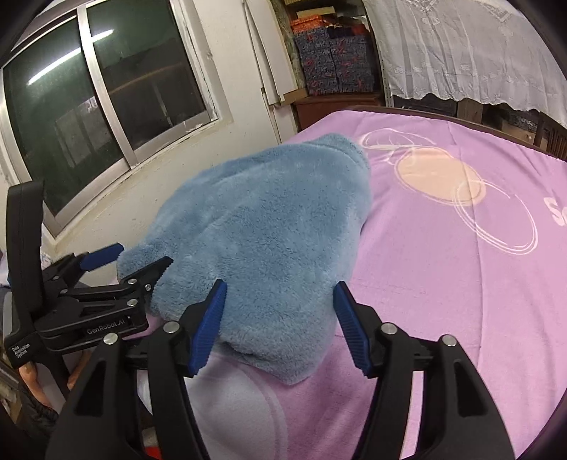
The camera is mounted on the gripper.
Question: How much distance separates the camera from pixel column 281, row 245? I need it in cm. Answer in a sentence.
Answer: Along the camera's viewing axis, pixel column 281, row 245 is 12.6cm out.

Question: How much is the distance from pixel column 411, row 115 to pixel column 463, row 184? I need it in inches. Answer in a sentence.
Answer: The distance from pixel column 411, row 115 to pixel column 463, row 184 is 15.4in.

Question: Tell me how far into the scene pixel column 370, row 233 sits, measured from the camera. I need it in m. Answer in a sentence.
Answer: The distance from the camera to pixel column 370, row 233 is 0.200m.

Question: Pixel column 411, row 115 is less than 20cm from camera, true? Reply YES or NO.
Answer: NO

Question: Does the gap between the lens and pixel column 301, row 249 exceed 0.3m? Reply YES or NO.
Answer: NO

